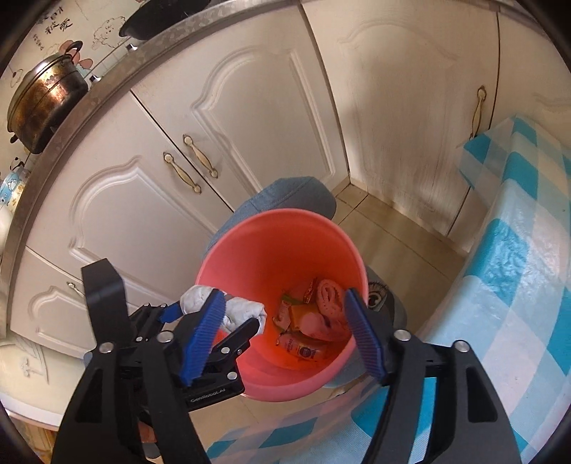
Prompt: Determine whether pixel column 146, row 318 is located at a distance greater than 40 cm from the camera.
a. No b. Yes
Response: a

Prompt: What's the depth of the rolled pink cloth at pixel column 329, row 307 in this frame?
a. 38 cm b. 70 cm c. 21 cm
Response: a

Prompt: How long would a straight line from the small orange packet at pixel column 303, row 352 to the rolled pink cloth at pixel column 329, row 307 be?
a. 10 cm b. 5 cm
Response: a

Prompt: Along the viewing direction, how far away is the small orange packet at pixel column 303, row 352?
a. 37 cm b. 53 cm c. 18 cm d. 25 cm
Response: a

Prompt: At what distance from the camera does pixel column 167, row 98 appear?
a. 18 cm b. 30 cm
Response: b

